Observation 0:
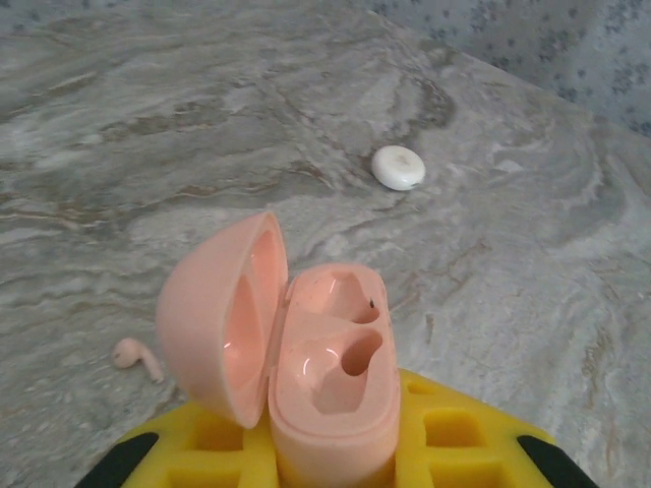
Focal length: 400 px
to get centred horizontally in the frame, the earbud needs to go right.
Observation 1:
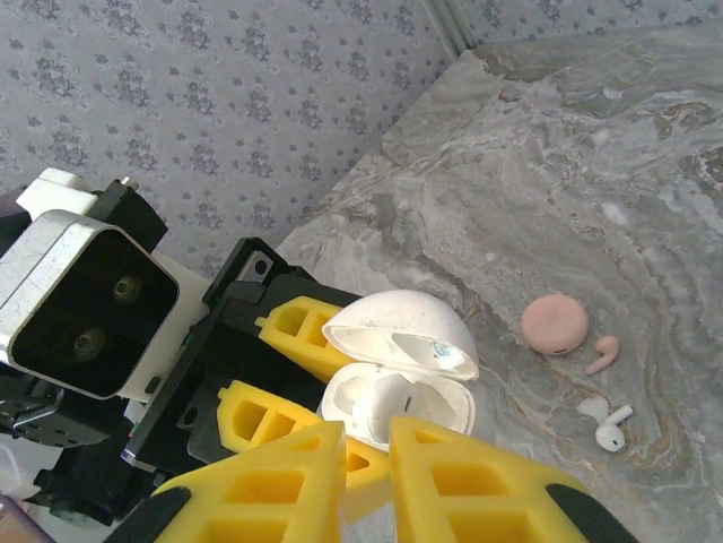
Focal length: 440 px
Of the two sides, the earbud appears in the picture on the right.
